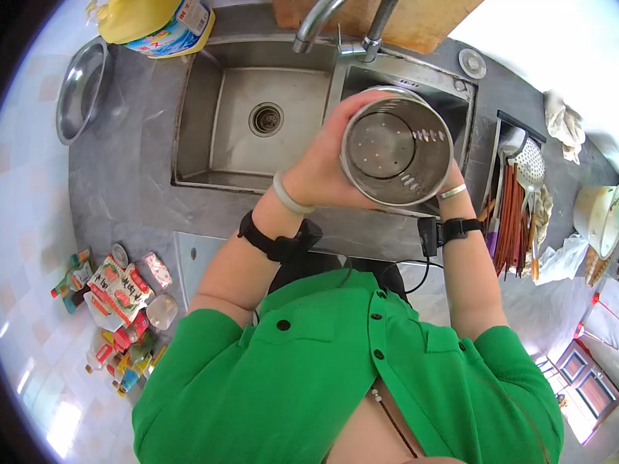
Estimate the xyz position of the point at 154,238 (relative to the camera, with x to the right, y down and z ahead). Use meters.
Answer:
(-0.454, 0.016, 0.583)

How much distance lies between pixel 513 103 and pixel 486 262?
489 mm

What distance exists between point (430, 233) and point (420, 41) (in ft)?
1.37

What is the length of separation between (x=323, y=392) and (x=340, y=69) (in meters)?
0.56

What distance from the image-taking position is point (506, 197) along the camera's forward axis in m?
0.40

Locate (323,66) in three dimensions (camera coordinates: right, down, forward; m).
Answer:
(0.025, -0.512, 0.608)

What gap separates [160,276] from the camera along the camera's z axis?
0.61 metres

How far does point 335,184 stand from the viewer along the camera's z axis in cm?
22.4

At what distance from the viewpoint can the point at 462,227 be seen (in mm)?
326

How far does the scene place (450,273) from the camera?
1.107 feet

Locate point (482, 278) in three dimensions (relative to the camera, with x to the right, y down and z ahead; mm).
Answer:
(257, 72, 283)

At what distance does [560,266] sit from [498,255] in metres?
0.53

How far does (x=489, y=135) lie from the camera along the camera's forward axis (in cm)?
43.0

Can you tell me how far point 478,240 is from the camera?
315 millimetres

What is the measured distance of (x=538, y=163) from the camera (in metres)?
0.35

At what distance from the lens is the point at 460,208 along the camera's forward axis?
34.5cm

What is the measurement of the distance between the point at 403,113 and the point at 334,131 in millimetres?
157

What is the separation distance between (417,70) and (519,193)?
1.265ft
